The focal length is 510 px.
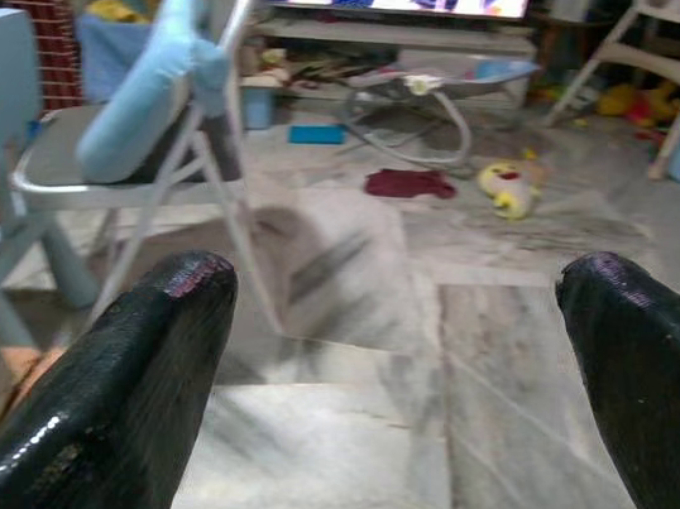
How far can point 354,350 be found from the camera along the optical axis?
3.694 feet

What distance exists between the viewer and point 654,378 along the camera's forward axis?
0.071 m

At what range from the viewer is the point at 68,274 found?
1131 mm

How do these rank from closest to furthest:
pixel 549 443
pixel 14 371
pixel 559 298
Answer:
pixel 559 298 → pixel 14 371 → pixel 549 443

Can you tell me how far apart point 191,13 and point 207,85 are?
200 millimetres

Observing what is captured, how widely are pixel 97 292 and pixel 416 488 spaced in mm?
831

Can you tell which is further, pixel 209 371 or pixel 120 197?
pixel 120 197

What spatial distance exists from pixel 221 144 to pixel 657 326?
1.021 meters

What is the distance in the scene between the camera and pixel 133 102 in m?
0.746

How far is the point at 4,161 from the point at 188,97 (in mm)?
370

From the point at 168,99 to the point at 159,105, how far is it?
0.052 ft

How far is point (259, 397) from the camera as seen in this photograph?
101.9cm

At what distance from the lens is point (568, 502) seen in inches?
34.54

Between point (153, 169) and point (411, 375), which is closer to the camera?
point (153, 169)

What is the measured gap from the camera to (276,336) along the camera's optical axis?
115.0 cm

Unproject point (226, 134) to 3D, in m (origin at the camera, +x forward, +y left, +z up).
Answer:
(1.075, 0.237, 0.253)

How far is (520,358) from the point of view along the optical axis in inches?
44.43

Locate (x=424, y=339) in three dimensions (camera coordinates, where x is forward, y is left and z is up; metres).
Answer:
(1.161, -0.192, -0.192)

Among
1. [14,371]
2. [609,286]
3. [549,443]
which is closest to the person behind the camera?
[609,286]

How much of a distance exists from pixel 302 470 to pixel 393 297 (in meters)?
0.495

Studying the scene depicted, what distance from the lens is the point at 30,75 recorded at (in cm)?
93.9

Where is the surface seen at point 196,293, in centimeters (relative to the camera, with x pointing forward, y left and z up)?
(8.2, 2.3, -0.6)

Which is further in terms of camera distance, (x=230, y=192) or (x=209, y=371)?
(x=230, y=192)
